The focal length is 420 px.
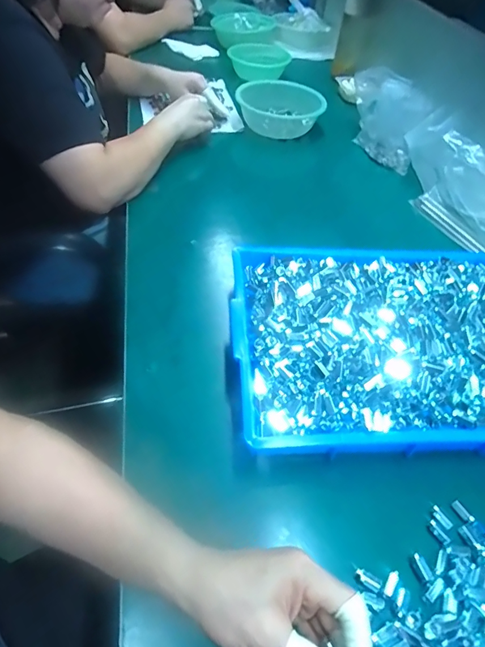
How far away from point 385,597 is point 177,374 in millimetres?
284

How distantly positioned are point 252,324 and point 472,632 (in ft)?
1.084

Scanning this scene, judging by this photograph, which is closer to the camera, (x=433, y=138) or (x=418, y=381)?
(x=418, y=381)

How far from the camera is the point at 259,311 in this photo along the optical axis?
491 mm

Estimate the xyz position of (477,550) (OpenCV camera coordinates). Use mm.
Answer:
(207, 200, 368)

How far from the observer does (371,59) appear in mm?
1058

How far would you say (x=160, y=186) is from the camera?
0.755 meters

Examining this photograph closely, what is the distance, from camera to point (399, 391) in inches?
16.42

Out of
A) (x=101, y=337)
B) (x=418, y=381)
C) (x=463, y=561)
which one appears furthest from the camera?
(x=101, y=337)

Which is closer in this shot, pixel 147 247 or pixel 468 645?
pixel 468 645

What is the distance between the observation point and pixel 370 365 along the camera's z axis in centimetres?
42.1

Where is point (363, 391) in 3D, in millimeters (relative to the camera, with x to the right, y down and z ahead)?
(119, 67, 412)

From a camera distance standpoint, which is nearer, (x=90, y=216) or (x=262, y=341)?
(x=262, y=341)

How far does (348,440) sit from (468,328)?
0.604 ft

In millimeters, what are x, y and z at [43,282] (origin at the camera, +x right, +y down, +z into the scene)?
(-431, -89, 905)

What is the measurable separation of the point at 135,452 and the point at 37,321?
0.646 metres

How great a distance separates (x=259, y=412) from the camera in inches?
16.08

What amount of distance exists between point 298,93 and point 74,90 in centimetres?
50.7

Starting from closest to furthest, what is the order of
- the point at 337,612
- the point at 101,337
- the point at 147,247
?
the point at 337,612
the point at 147,247
the point at 101,337

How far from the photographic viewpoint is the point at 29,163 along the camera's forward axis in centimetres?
72.9

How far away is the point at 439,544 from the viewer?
374 mm

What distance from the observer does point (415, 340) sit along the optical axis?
438 mm

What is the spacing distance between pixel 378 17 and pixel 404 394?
100.4 cm
